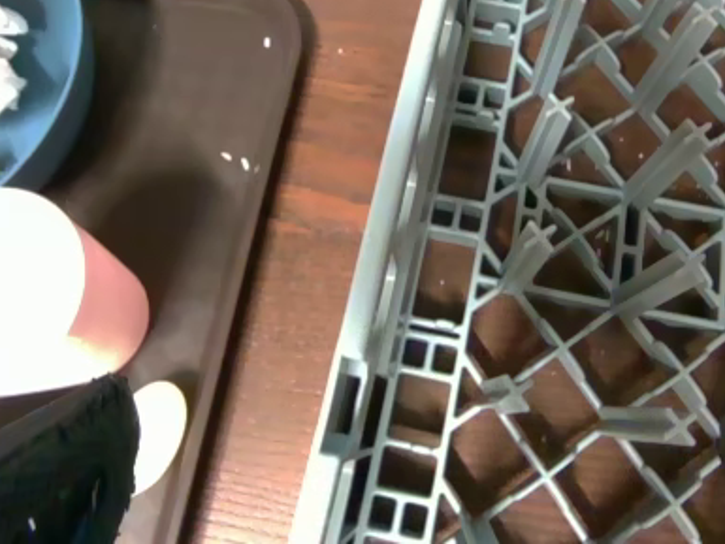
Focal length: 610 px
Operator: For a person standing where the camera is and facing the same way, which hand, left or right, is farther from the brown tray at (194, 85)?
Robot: right
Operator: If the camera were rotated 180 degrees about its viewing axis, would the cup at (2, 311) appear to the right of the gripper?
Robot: yes
